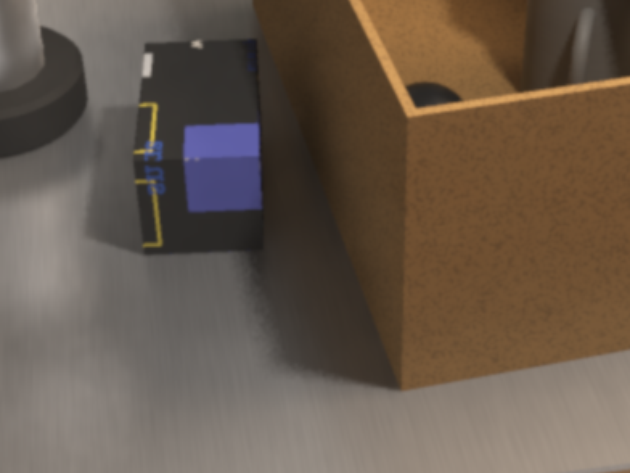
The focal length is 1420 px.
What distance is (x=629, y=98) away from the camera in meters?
0.639

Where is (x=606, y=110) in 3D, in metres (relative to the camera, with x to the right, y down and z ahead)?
(0.132, -0.057, 0.641)

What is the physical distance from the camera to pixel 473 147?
63.6cm

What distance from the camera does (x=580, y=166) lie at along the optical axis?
658 mm

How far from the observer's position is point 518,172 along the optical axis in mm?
652

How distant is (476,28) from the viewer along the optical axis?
99.1cm

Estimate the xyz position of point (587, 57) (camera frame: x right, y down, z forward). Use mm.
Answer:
(160, -105, 827)

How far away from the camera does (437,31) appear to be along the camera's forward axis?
989 mm

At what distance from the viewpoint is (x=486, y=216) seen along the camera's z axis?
66.4cm

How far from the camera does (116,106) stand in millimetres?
930

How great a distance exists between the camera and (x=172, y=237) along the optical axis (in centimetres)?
80.4
